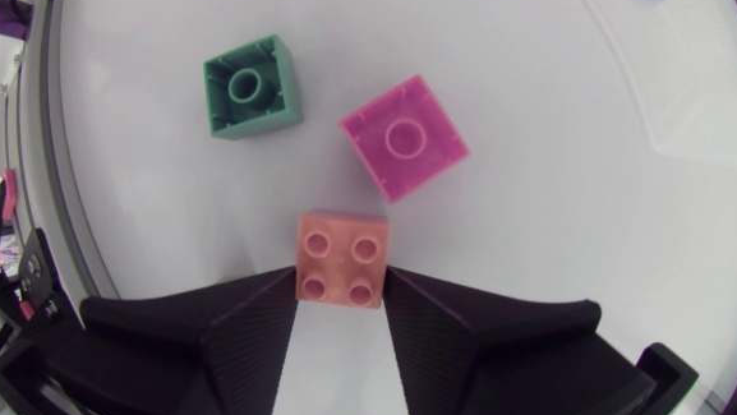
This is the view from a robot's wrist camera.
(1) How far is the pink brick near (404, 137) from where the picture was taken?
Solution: About 9.4 cm
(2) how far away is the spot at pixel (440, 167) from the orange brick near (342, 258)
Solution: About 5.6 cm
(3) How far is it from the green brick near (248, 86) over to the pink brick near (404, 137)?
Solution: About 6.2 cm
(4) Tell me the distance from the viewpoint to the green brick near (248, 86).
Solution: About 9.7 cm
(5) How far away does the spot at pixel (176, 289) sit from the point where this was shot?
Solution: About 12.4 cm
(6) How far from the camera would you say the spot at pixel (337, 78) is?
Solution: About 10.9 cm
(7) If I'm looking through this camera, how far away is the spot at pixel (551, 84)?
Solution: About 10.5 cm
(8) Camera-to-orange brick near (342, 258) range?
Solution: About 12.0 cm
